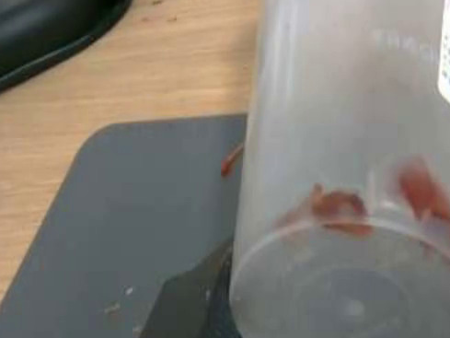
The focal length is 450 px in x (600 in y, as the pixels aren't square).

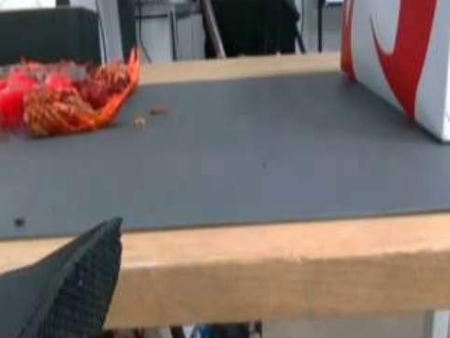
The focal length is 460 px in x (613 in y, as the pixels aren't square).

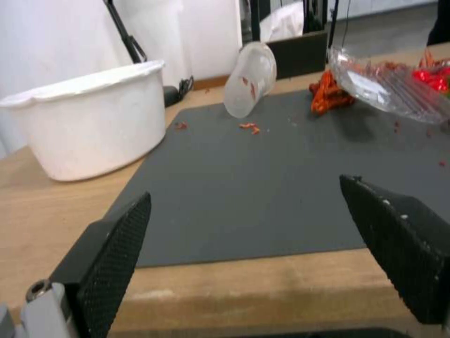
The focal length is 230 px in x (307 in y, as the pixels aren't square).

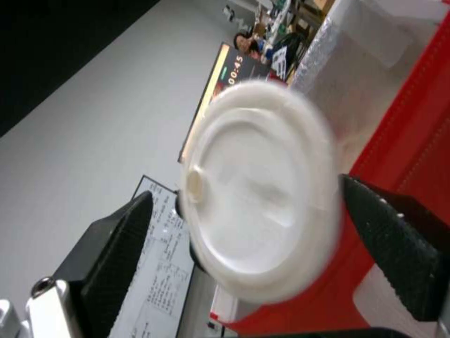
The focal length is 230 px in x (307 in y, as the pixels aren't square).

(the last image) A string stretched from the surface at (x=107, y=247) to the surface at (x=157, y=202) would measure 257 centimeters.
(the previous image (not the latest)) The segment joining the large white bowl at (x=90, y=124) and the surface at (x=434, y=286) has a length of 34 centimeters.
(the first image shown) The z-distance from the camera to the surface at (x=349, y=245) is 8 centimeters.
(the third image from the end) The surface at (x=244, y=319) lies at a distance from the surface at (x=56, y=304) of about 10 centimeters.
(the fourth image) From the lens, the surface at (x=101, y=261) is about 8 centimeters away.
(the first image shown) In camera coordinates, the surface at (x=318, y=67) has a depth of 10 centimeters.
